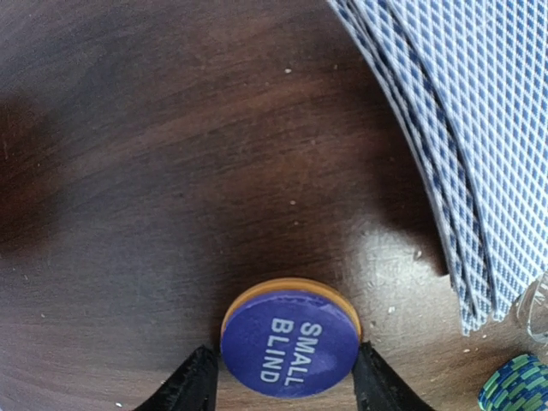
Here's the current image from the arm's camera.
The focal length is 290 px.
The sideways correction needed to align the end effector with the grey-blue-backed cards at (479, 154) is 1.6 inches right.
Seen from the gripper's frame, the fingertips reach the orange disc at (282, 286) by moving 0.0 inches left, 1.2 inches up and 0.2 inches forward.
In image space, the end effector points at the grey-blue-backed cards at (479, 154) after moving up.
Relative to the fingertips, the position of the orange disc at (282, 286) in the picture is higher.
